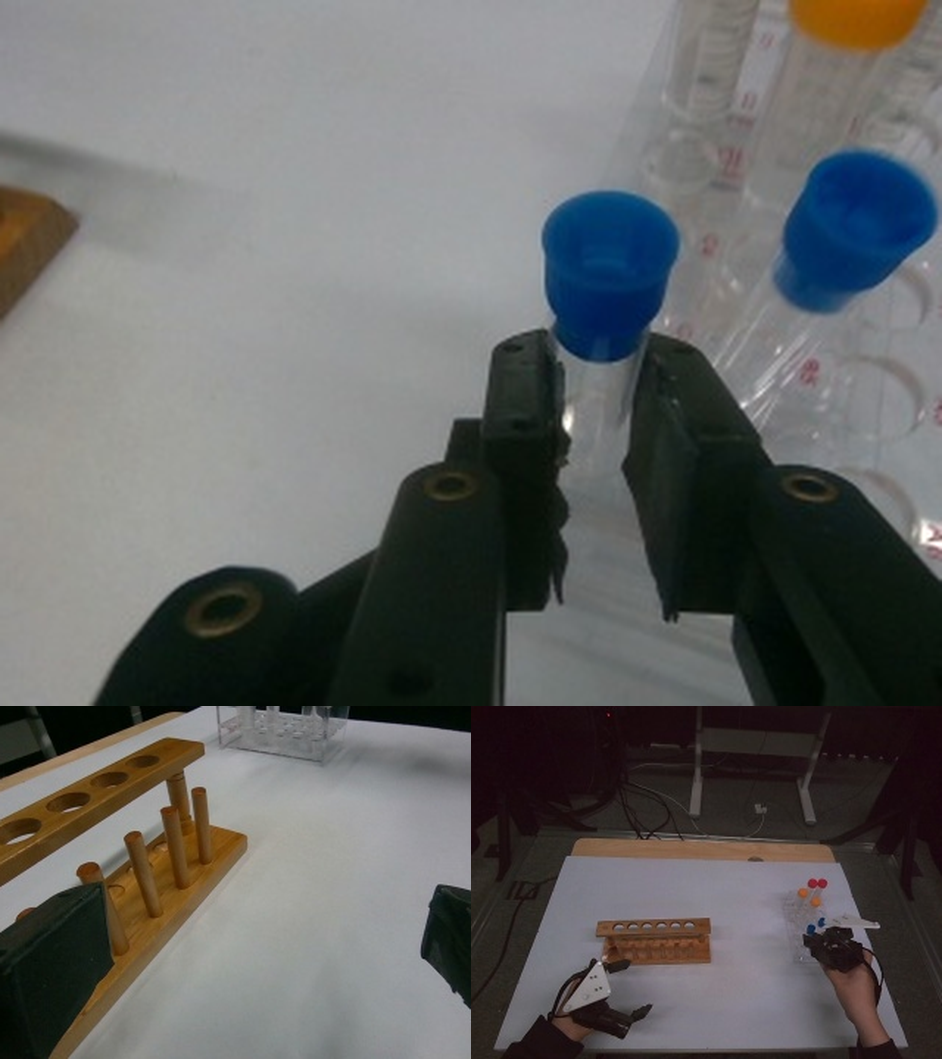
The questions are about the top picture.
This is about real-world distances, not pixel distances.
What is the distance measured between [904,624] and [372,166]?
0.236 meters

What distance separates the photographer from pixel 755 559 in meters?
0.070

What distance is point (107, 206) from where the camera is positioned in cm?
25.7

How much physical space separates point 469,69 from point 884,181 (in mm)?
229

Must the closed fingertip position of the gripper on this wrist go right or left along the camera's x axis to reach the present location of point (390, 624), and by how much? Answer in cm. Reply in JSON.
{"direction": "left", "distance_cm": 2.6}

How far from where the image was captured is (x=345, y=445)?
19.6cm

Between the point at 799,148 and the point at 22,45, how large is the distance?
34.8 centimetres

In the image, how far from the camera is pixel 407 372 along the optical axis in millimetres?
206

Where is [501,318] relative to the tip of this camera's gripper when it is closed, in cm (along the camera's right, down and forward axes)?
(-0.9, -1.8, 10.0)

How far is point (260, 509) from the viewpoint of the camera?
189 mm

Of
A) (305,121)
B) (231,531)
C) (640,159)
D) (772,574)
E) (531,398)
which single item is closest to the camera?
(772,574)

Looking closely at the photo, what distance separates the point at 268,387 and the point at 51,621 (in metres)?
0.083

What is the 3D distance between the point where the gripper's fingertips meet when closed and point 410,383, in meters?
0.099

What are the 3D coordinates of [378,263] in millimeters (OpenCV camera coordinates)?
(-32, -32, 228)

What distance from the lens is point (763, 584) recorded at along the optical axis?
0.068 metres

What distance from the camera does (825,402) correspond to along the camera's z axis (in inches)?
4.25

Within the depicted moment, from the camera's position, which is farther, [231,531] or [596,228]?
[231,531]

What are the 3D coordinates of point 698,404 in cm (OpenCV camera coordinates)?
(2.9, 0.7, 8.0)

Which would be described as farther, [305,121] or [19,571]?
[305,121]

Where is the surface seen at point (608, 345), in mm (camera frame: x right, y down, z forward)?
(17, -1, 80)

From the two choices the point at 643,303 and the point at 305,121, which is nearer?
the point at 643,303

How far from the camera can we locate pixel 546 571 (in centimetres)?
8.0

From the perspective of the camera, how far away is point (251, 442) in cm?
20.0

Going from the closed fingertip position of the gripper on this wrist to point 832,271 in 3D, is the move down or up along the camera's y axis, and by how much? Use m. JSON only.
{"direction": "up", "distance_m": 0.017}

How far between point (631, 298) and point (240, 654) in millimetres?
52

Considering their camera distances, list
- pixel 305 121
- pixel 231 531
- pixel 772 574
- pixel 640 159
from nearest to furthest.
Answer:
pixel 772 574 → pixel 231 531 → pixel 640 159 → pixel 305 121

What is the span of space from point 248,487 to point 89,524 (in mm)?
46
